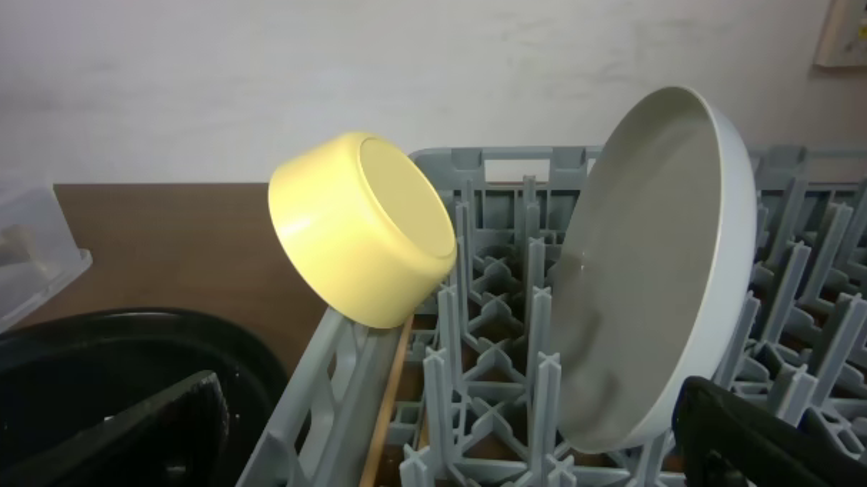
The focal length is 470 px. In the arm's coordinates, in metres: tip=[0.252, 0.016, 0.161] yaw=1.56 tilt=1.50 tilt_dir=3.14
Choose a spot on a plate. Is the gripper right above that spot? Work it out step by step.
Plate: pixel (660, 273)
Spot straight below the gripper: below the picture
Error right in the picture ≈ 0.107 m
Error up in the picture ≈ 0.130 m
Picture right, in the arm's axes = (cos(yaw), sin(yaw)) = (cos(1.56), sin(1.56)) = (0.011, 1.000)
Picture up, in the arm's axes = (-sin(yaw), cos(yaw)) = (-1.000, 0.011)
Move = error right · picture right + error up · picture up = 0.107 · (0.011, 1.000) + 0.130 · (-1.000, 0.011) = (-0.129, 0.108) m
Target = tip + move = (0.252, 0.016) + (-0.129, 0.108) = (0.123, 0.124) m
Distance to move = √((-0.129)² + 0.108²) = 0.168 m
Lined up (within 0.02 m)? 0.168 ≥ 0.02, so no
